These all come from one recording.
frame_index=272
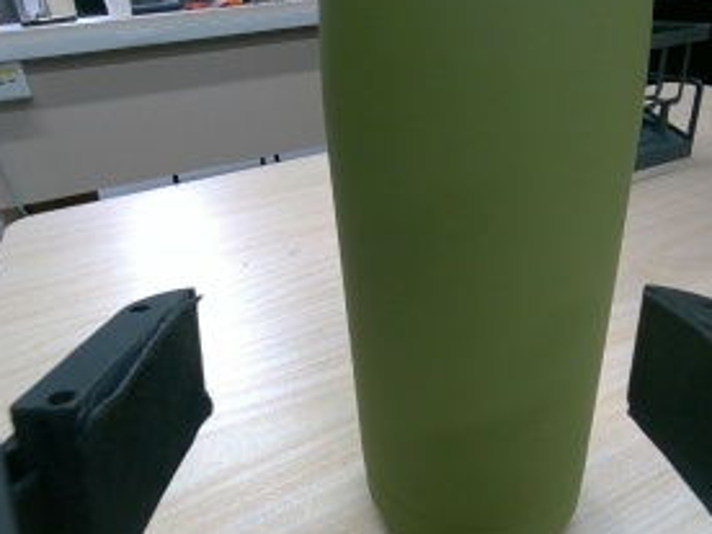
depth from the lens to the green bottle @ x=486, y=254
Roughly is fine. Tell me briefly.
It's about 12cm away.
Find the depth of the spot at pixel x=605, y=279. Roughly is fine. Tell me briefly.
13cm, roughly.
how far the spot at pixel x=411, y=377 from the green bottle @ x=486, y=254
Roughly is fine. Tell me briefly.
I get 4cm.
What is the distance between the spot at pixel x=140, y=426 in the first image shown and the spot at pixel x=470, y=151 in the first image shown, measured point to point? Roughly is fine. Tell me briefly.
About 7cm.
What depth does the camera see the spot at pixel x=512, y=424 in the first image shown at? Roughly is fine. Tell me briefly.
Roughly 14cm.
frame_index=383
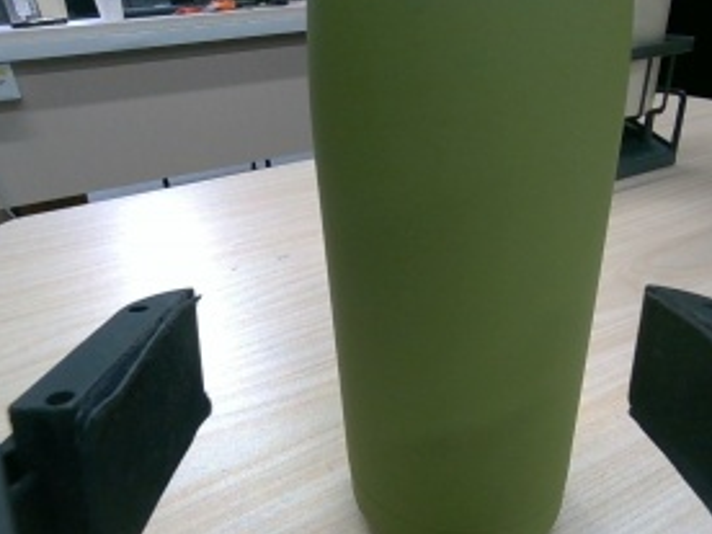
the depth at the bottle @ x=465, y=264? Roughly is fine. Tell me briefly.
Roughly 12cm from the viewpoint.
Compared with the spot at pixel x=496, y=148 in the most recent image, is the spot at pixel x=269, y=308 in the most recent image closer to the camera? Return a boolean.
false
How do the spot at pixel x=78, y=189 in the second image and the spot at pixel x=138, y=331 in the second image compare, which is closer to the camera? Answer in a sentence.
That would be the spot at pixel x=138, y=331 in the second image.
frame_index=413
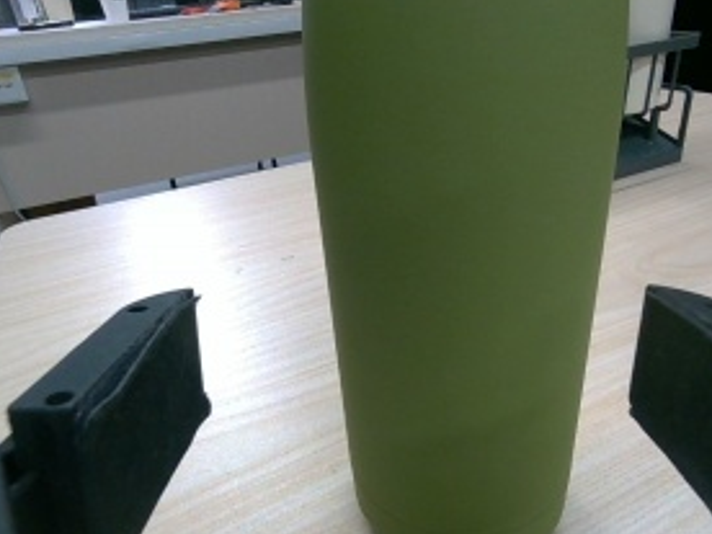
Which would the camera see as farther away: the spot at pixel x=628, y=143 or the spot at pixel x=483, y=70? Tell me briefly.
The spot at pixel x=628, y=143, by depth.
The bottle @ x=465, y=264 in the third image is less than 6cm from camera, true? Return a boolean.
false
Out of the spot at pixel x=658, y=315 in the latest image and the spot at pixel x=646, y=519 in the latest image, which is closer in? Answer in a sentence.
The closer one is the spot at pixel x=658, y=315 in the latest image.
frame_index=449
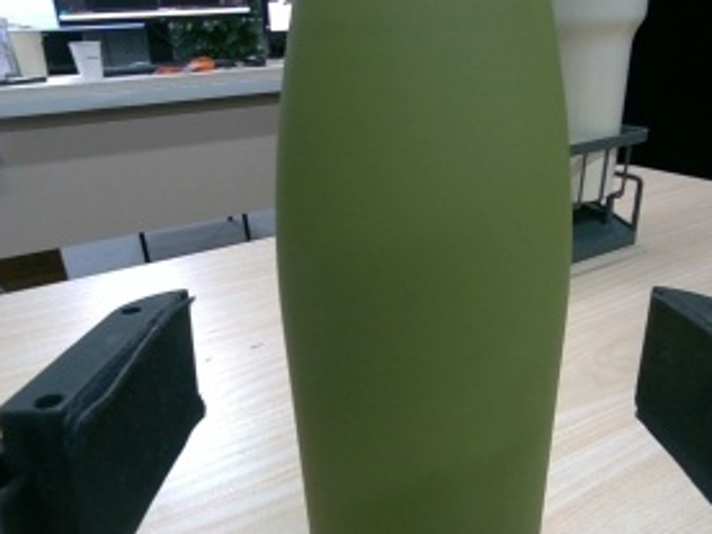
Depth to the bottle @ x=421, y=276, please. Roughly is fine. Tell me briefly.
Somewhere near 11cm.
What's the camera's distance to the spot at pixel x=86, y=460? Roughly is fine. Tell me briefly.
I'd estimate 7cm.
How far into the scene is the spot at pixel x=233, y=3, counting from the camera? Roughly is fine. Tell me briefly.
Roughly 191cm.
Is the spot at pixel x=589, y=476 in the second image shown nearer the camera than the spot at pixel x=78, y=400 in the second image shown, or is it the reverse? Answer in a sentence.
The spot at pixel x=78, y=400 in the second image shown is in front.
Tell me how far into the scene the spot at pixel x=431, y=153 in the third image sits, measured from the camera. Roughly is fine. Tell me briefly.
About 11cm from the camera.
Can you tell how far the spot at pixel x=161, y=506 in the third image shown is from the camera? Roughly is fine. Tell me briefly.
About 20cm.
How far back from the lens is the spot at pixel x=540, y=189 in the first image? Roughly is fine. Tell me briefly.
11cm.
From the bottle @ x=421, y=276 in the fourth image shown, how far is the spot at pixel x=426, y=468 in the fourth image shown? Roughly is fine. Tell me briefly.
5cm or so.
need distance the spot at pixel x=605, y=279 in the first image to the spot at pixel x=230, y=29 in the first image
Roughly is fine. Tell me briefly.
Roughly 156cm in a straight line.
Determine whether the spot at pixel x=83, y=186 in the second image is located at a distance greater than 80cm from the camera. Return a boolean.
true
